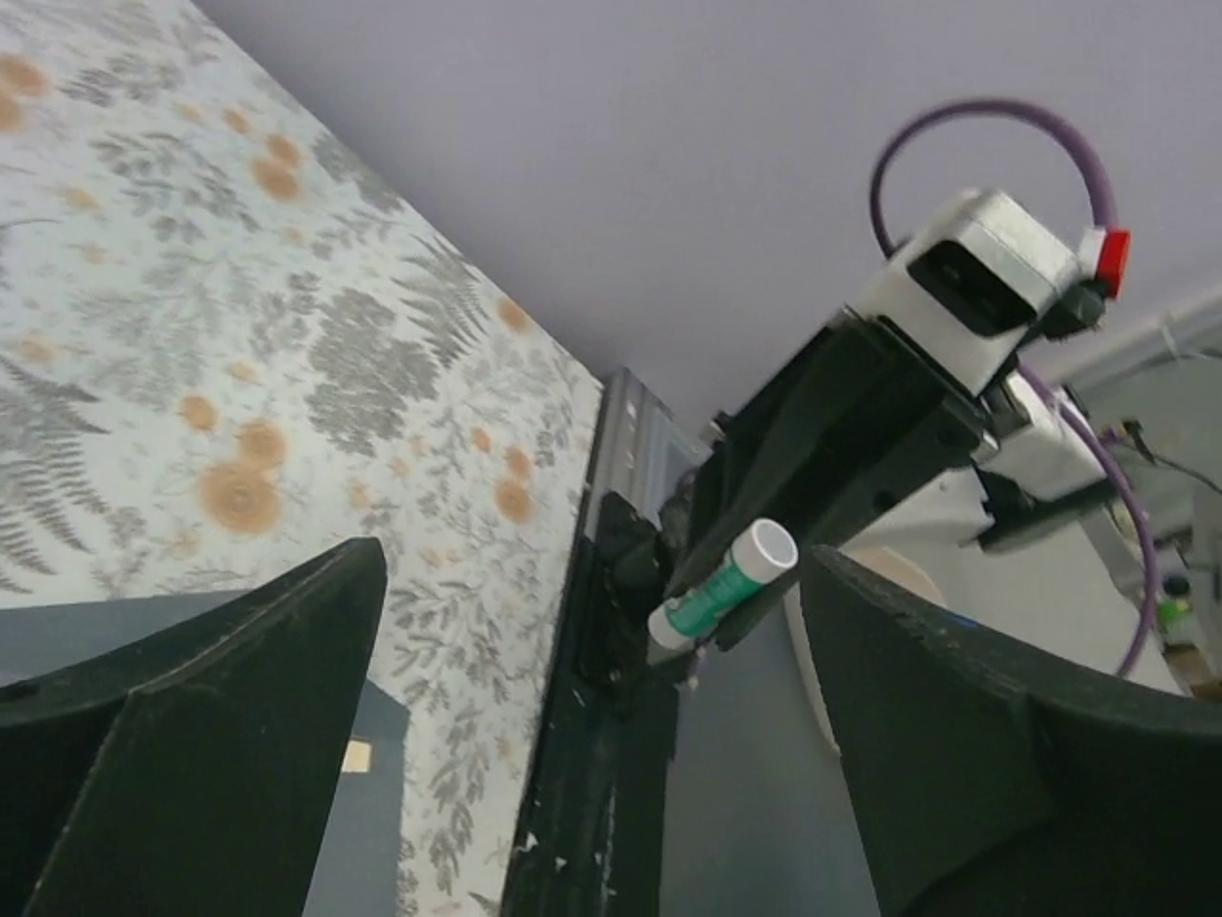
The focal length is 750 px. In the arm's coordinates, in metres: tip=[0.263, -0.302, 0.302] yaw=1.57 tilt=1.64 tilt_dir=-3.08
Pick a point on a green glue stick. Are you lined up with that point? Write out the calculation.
Green glue stick: at (760, 553)
Going straight down, the gripper lands at: (92, 868)
Error right in the image ≈ 0.104 m
Error up in the image ≈ 0.071 m
Image right, in the arm's axes = (cos(yaw), sin(yaw)) = (cos(1.57), sin(1.57)) = (0.001, 1.000)
Image up, in the arm's axes = (-sin(yaw), cos(yaw)) = (-1.000, 0.001)
Move = error right * image right + error up * image up = 0.104 * (0.001, 1.000) + 0.071 * (-1.000, 0.001) = (-0.071, 0.104) m
New position = tip + move = (0.263, -0.302) + (-0.071, 0.104) = (0.192, -0.198) m
Length of the move = sqrt((-0.071)^2 + 0.104^2) = 0.126 m
Lined up (within 0.02 m)? 0.126 >= 0.02, so no
